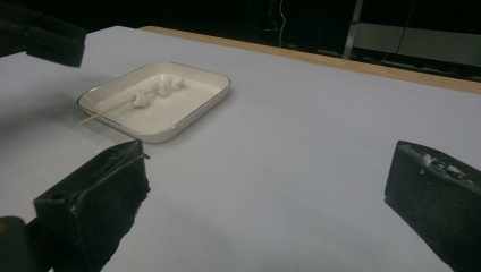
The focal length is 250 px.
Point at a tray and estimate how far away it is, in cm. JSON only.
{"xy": [221, 85], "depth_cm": 33.9}
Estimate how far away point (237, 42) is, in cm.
57.4
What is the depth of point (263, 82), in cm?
36.5
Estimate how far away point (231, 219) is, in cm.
18.4
